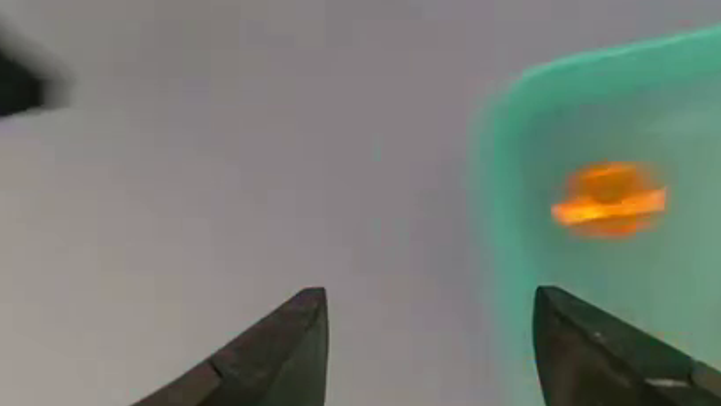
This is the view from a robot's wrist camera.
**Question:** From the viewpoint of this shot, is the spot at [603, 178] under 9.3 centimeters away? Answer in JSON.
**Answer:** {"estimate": false}

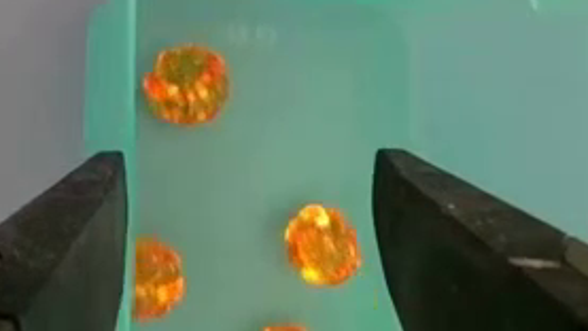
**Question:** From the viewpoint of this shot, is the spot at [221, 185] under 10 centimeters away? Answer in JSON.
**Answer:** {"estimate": false}

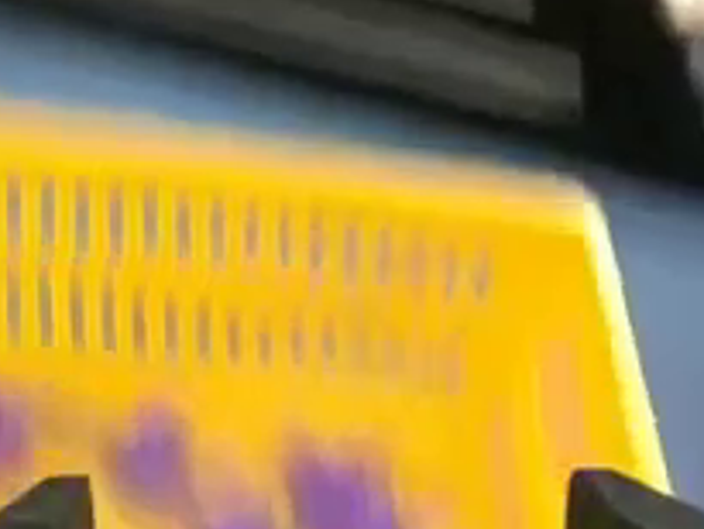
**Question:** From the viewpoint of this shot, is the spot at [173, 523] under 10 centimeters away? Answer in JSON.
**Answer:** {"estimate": false}

